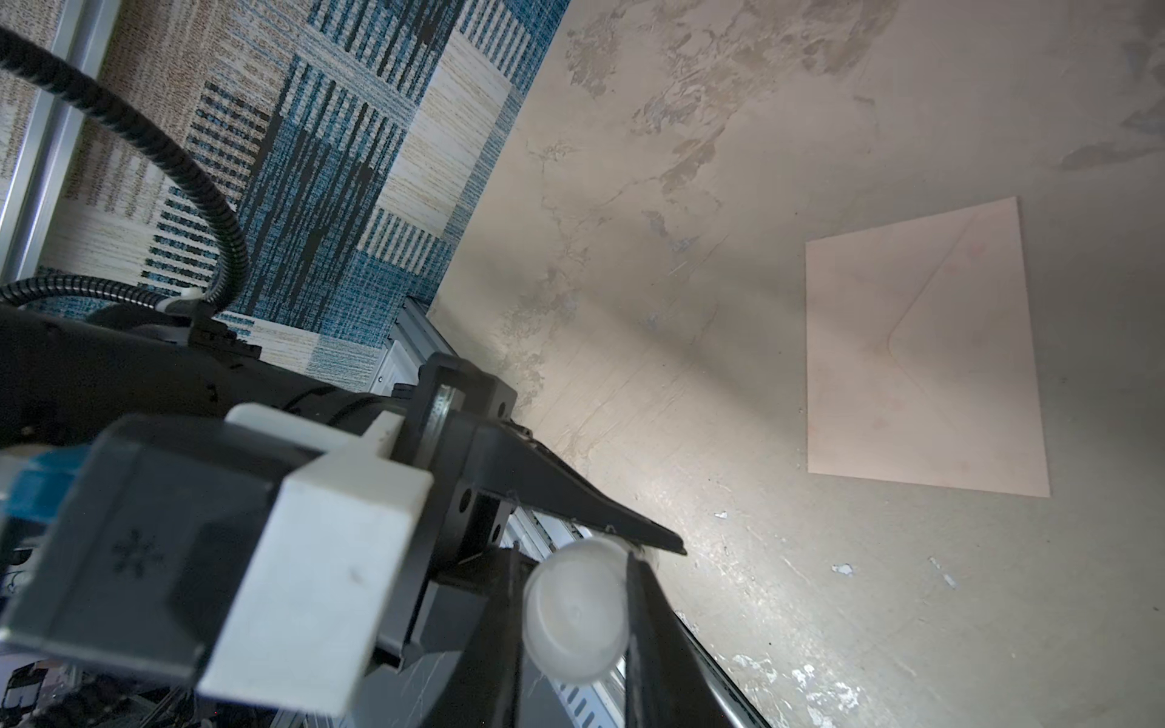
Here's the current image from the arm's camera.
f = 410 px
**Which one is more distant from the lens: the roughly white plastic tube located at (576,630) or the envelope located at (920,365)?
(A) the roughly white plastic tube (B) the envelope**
B

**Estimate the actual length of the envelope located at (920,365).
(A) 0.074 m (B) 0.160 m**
B

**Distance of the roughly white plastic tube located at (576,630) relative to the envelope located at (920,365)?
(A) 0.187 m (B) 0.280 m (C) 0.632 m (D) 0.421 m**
B

